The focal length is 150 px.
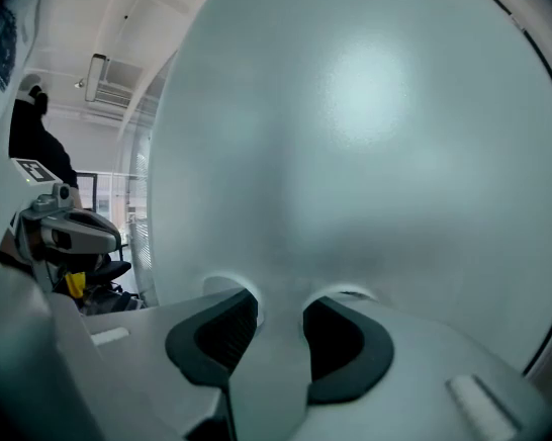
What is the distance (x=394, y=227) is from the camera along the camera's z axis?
0.741 ft

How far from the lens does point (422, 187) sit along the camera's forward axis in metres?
0.201

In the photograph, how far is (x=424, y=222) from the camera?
205 mm

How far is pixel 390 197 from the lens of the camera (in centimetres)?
22.5

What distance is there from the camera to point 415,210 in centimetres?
21.0

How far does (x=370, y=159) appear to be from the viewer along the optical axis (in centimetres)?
23.0

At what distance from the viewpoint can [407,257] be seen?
21.9cm

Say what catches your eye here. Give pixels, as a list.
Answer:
- frosted glass door (366, 163)

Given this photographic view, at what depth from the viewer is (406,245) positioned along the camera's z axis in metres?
0.219
